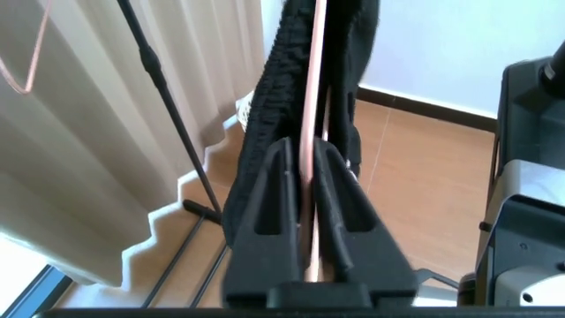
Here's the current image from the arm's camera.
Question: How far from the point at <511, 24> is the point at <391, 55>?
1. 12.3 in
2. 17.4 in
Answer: 2. 17.4 in

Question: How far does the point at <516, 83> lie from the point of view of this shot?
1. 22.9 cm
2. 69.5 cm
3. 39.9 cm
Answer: 3. 39.9 cm

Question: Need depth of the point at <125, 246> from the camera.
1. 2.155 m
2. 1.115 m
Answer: 2. 1.115 m

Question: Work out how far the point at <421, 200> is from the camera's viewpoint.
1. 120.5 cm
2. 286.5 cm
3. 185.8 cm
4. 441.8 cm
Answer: 1. 120.5 cm

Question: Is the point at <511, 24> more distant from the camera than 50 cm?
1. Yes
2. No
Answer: 1. Yes

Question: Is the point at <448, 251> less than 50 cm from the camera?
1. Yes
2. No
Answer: 2. No

